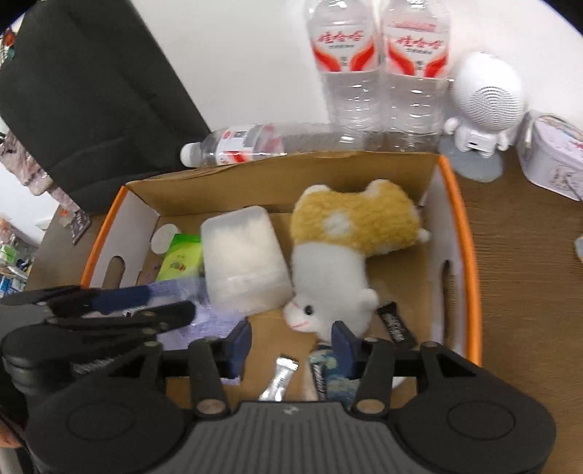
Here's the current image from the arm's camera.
Of the surface at x=396, y=430 and the surface at x=390, y=370, the camera is farther from the surface at x=390, y=370.
Looking through the camera, the surface at x=220, y=247 is about 21.4 cm away.
Between the surface at x=441, y=241 and the surface at x=177, y=199, the lens is nearest to the surface at x=441, y=241.
Of the surface at x=413, y=387 and the surface at x=215, y=368, the camera is farther from the surface at x=413, y=387.
In the real scene, the surface at x=441, y=241 and the surface at x=177, y=199 are separated by 26.3 cm, point to point.
